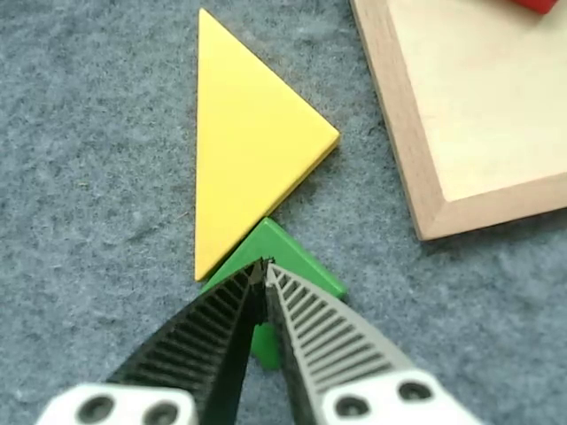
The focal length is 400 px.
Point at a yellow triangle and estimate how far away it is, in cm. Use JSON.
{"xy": [262, 137], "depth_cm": 13.7}
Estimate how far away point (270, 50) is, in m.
0.15
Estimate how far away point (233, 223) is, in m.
0.14
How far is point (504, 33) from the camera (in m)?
0.13
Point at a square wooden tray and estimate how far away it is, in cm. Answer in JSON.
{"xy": [469, 73], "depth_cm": 13.3}
